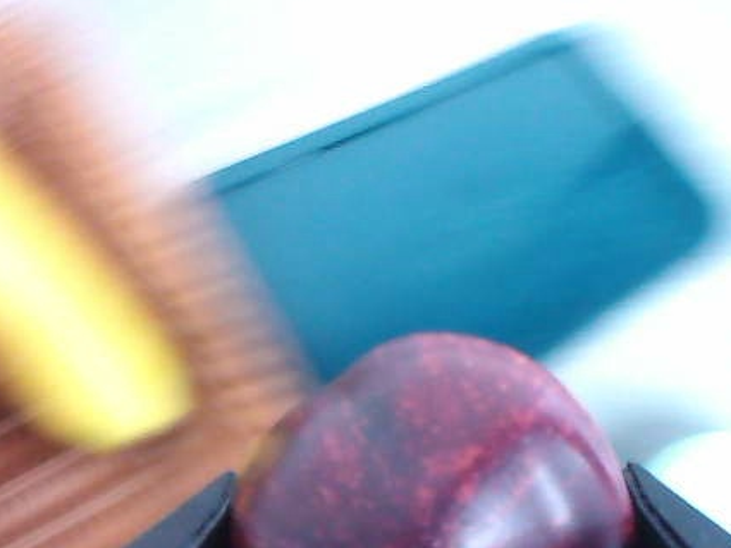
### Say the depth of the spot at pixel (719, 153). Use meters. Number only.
0.452

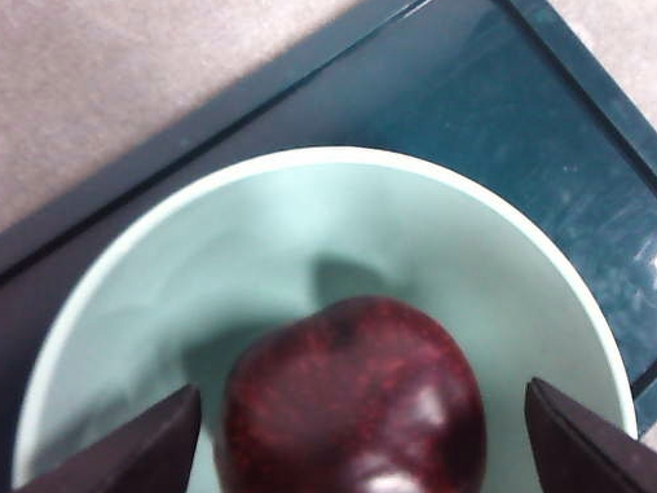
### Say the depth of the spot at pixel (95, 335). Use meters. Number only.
0.119

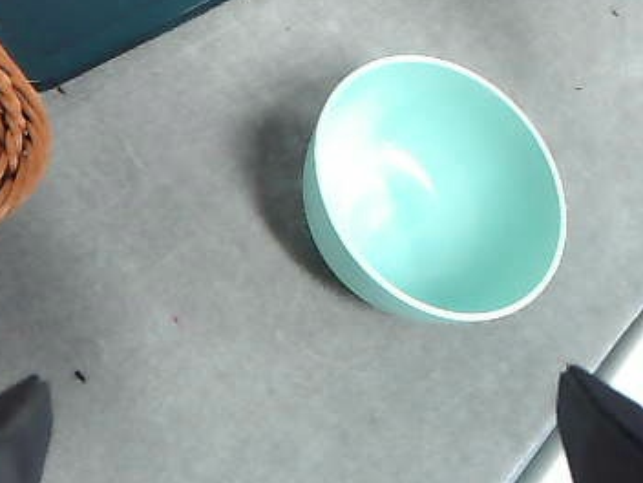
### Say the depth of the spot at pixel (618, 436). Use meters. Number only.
0.102

